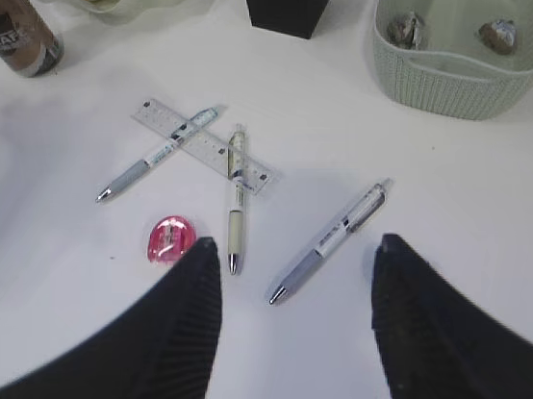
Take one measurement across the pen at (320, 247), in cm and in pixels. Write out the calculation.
True size ≈ 14.9 cm
Opposite edges: (270, 298), (391, 179)
Size in pixels = √((391 − 270)² + (298 − 179)²) = 170 px
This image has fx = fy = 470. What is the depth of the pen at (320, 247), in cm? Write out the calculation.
Distance from the camera = focal length × true size ÷ size in pixels = 470 × 14.9 ÷ 170 = 41.2 cm
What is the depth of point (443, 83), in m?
0.403
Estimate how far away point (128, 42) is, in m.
0.542
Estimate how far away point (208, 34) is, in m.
0.539
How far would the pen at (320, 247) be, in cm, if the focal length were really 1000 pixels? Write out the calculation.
Distance from the camera = focal length × true size ÷ size in pixels = 1000 × 14.9 ÷ 170 = 87.6 cm
